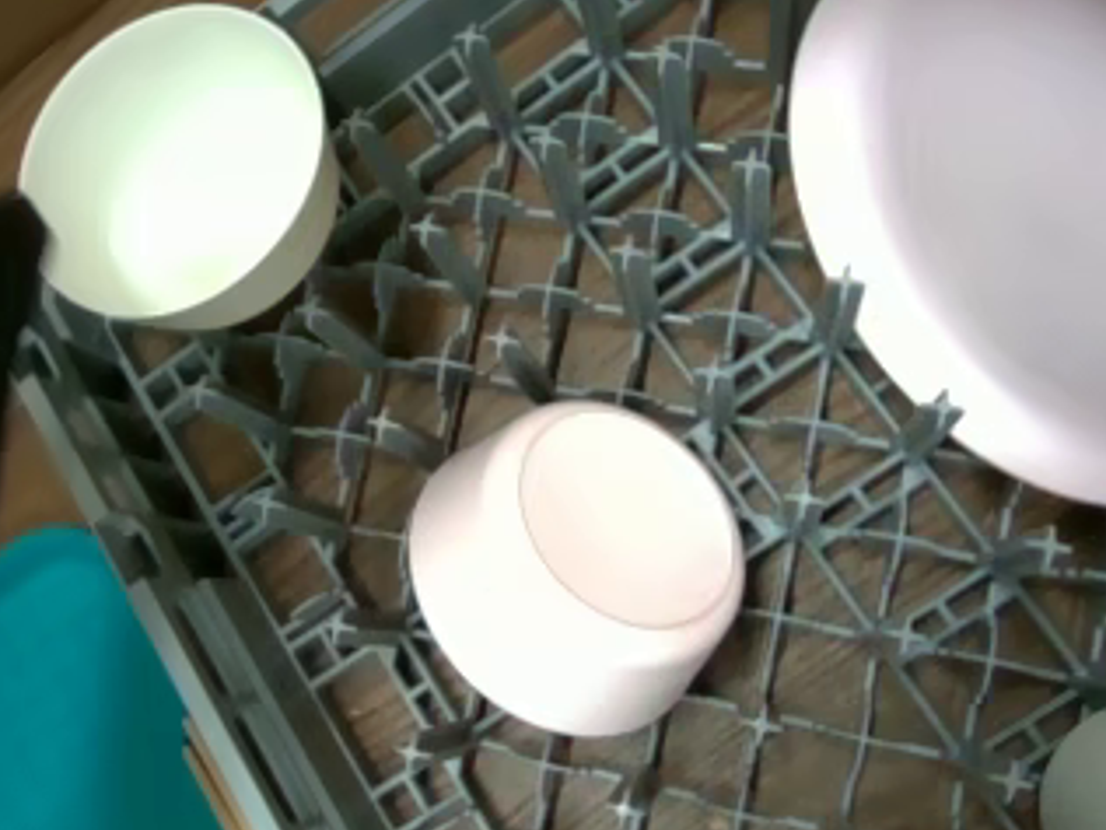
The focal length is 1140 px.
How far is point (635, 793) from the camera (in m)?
0.444
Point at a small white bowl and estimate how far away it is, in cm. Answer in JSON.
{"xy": [180, 173], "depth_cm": 41.8}
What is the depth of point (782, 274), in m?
0.452
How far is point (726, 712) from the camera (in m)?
0.444
